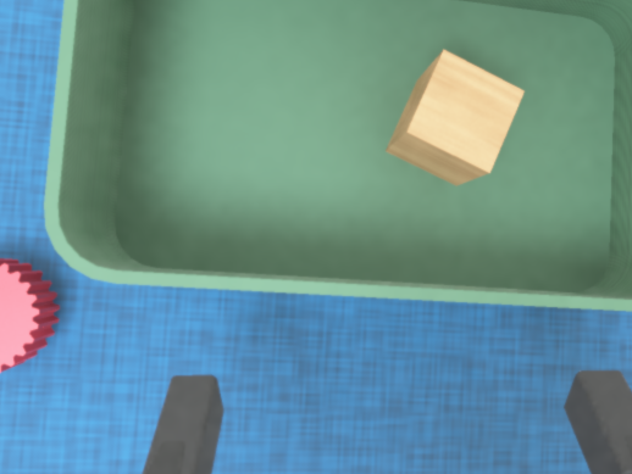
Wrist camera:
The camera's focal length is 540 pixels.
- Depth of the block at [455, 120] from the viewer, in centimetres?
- 16.5 cm
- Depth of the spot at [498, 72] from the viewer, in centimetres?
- 19.8 cm
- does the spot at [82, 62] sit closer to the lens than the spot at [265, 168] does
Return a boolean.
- true
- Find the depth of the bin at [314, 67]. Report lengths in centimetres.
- 19.1 cm
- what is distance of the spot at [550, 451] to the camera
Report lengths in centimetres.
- 19.6 cm
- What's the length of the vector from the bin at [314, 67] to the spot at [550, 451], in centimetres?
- 16.4 cm
